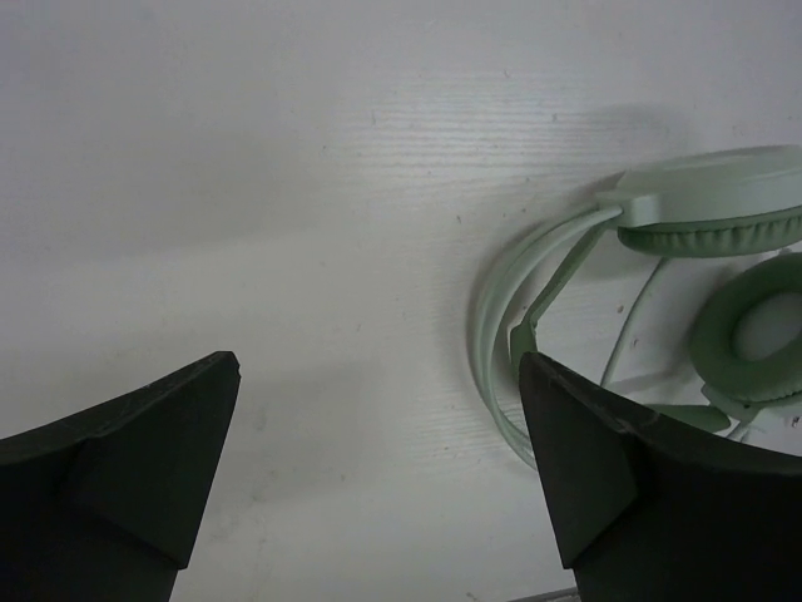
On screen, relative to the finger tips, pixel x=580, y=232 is higher.
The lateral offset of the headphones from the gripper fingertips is 16.5 cm right.
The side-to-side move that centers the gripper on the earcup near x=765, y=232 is 18.4 cm right.
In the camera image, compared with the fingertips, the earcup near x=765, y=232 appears higher.
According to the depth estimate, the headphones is 23.6 cm from the camera.
